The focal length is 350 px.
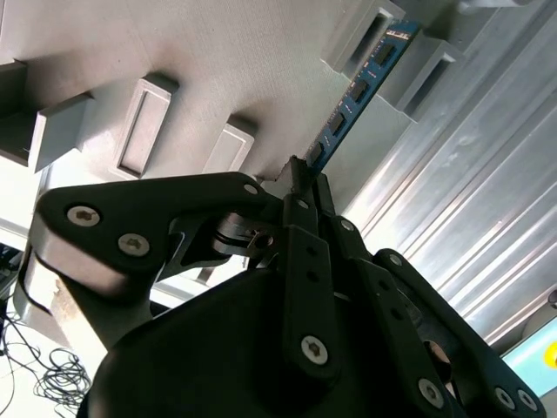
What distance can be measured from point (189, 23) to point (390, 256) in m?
0.143

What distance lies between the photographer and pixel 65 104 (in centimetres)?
17.0

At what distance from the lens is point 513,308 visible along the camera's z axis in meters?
0.270

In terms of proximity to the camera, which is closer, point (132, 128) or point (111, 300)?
point (111, 300)

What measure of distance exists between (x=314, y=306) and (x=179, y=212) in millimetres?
44

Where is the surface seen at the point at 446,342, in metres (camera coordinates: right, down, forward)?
(0.049, 0.039, 0.099)

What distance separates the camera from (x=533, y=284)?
0.258 m

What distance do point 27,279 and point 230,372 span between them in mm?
55

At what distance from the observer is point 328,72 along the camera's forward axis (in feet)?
0.586

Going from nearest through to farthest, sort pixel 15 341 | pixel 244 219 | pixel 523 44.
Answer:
pixel 244 219 → pixel 523 44 → pixel 15 341

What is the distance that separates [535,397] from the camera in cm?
8.7

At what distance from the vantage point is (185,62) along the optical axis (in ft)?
0.579

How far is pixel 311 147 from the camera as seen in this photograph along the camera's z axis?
0.160 meters

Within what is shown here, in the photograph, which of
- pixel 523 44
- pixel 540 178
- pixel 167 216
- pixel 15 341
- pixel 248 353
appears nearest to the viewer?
pixel 248 353

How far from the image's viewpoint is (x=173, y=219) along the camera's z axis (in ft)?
0.297

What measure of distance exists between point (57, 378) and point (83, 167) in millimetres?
1713

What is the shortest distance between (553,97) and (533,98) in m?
0.011

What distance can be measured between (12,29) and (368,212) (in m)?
0.221

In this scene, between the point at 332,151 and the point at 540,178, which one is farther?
the point at 540,178

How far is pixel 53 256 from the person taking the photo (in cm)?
7.1

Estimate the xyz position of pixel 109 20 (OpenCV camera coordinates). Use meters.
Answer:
(-0.083, -0.091, 0.167)

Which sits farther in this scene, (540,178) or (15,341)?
(15,341)

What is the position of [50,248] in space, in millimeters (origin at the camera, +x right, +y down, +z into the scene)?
(-47, 9, 71)
